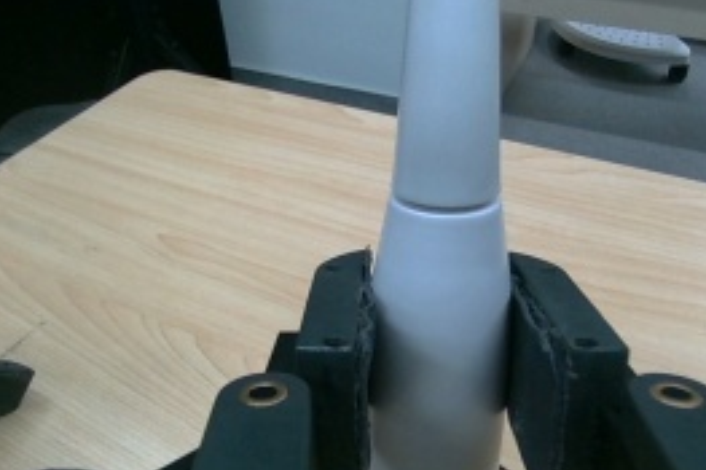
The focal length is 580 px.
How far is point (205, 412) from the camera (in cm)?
26.2
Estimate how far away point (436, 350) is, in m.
0.089
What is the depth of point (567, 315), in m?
0.082
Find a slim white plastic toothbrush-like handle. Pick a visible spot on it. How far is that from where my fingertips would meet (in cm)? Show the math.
Where the fingertips would meet: pixel (431, 308), depth ~ 11.2 cm
Slim white plastic toothbrush-like handle: pixel (438, 283), depth ~ 8.7 cm
Ahead = object depth - fingertip depth = 8.7 - 11.2 = -2.5 cm
Right of the fingertips ~ -0.1 cm
Down from the fingertips ~ -0.6 cm
Distance = sqrt(ahead**2 + right**2 + down**2) = sqrt((-2.5)**2 + (-0.1)**2 + (-0.6)**2) = 2.6 cm
